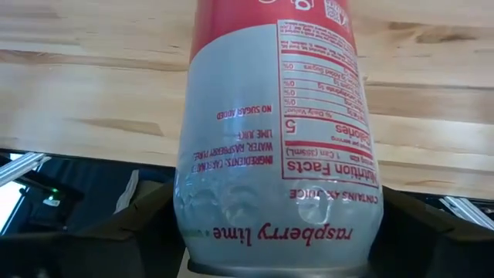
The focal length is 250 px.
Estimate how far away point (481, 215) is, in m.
0.355
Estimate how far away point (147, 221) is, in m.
0.064
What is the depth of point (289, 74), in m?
0.075
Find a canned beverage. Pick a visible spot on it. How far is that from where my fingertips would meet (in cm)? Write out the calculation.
Where the fingertips would meet: at (276, 181), depth ~ 10.9 cm
Canned beverage: at (279, 194), depth ~ 6.4 cm
Ahead = object depth - fingertip depth = 6.4 - 10.9 = -4.5 cm
Right of the fingertips ~ -0.4 cm
Down from the fingertips ~ -0.5 cm
Straight-line distance = sqrt(ahead**2 + right**2 + down**2) = sqrt((-4.5)**2 + (-0.4)**2 + (-0.5)**2) = 4.5 cm
